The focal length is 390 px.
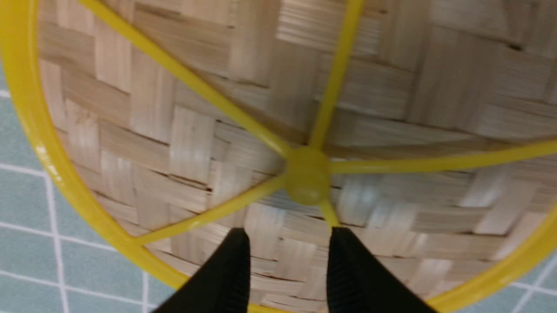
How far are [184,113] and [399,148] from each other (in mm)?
73

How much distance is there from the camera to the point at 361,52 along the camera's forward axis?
117 mm

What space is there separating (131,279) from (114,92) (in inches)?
4.58

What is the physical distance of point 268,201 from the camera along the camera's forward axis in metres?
0.149

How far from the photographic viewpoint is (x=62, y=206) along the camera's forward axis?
18.4cm

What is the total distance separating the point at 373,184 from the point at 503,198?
1.92 inches

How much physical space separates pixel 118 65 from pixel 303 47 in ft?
0.205

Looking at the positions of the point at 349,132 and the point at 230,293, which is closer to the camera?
the point at 230,293

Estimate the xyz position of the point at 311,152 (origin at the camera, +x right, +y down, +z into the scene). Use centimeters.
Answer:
(1.1, -0.3, 13.0)

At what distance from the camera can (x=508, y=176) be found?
13.7 cm

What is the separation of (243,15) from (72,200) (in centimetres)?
10.7

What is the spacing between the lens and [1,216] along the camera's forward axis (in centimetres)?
19.3

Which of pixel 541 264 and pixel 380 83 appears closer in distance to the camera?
pixel 380 83

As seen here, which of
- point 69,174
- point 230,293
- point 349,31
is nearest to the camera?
point 230,293

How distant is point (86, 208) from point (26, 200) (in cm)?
4.1

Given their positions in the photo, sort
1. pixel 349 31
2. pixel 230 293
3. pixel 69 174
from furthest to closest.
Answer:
pixel 69 174 > pixel 349 31 > pixel 230 293

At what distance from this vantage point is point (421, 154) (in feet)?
0.428

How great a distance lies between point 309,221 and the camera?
0.498 ft

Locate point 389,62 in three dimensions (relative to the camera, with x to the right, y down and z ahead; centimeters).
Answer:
(3.2, -2.9, 11.7)

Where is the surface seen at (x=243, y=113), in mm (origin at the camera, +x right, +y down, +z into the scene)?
(-12, -16, 129)

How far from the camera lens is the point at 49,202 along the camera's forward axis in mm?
184

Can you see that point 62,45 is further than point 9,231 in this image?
No

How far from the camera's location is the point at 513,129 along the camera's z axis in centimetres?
12.6
